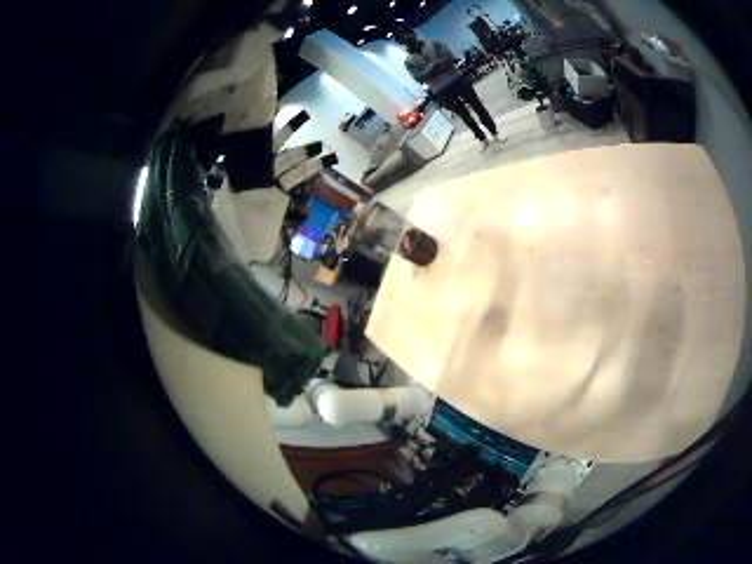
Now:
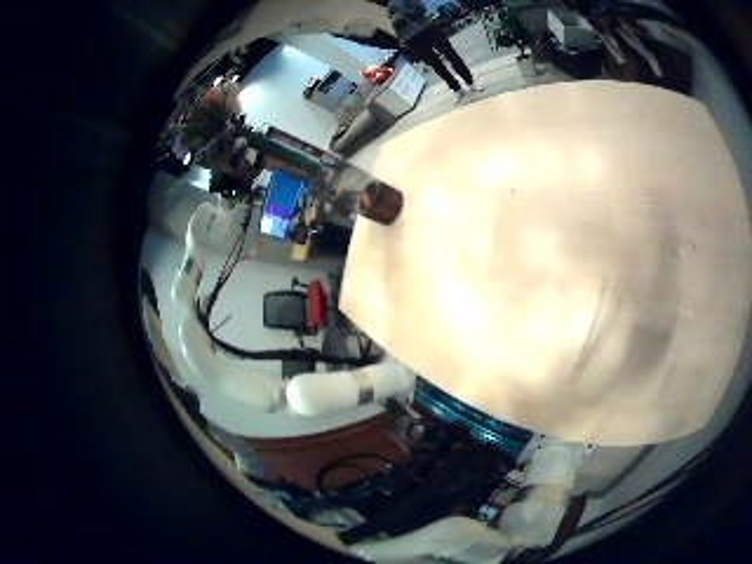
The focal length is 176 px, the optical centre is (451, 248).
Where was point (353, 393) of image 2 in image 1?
[378, 410]
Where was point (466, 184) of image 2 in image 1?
[493, 239]
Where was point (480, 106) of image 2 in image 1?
[508, 168]
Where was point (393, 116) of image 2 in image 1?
[423, 159]
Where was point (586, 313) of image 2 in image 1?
[585, 347]
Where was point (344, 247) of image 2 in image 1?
[370, 278]
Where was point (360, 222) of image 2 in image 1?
[395, 260]
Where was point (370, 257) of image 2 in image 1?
[403, 293]
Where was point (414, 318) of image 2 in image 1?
[441, 348]
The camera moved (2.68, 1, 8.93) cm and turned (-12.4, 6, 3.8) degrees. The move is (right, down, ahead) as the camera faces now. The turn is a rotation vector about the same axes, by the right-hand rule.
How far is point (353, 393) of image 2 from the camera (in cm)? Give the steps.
Same point in image 1: (378, 410)
Lens distortion: too large to triangulate
Depth ≈ 29.1 cm
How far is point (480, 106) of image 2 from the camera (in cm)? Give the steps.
Same point in image 1: (508, 168)
Lens distortion: too large to triangulate
Depth ≈ 41.6 cm
